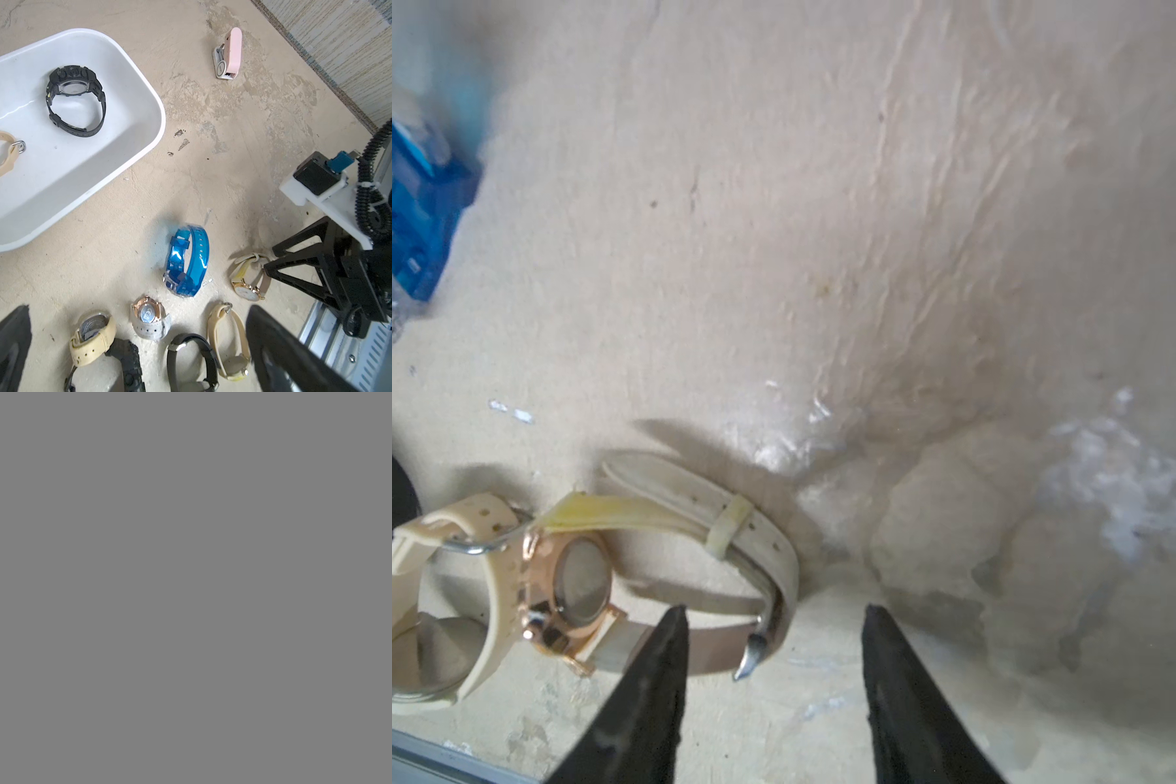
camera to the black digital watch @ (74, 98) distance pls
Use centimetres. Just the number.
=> 26.4
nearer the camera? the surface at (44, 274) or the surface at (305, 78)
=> surface at (44, 274)
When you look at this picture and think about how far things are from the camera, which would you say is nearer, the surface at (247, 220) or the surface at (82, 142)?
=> surface at (82, 142)
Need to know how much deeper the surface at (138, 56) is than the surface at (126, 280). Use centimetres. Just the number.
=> 7.9
